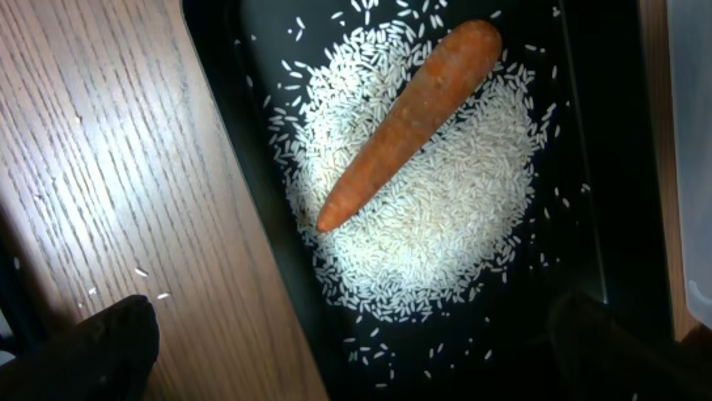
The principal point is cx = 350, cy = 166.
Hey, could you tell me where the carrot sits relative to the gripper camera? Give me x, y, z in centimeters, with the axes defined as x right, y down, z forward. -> (5.0, -4.7, 19.4)
